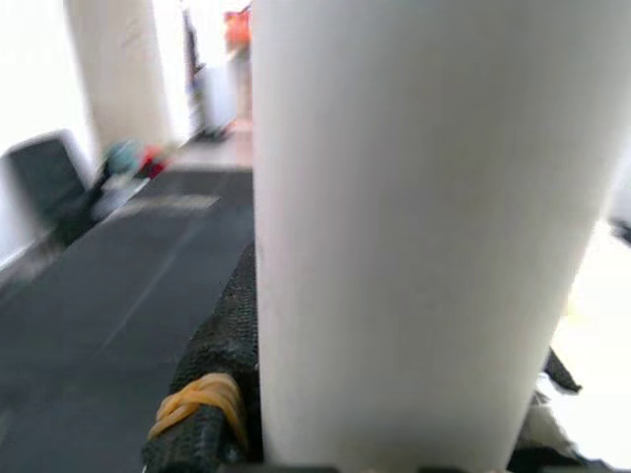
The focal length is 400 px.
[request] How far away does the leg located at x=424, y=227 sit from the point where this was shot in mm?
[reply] 47
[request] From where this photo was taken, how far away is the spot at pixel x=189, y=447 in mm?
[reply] 63
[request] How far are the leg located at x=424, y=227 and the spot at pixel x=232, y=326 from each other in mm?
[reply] 37
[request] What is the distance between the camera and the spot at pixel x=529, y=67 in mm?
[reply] 41
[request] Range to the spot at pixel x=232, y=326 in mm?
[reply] 66
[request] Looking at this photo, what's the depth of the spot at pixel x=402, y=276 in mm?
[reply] 50
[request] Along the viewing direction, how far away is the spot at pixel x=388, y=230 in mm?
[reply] 48
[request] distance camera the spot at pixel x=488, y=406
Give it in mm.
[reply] 60
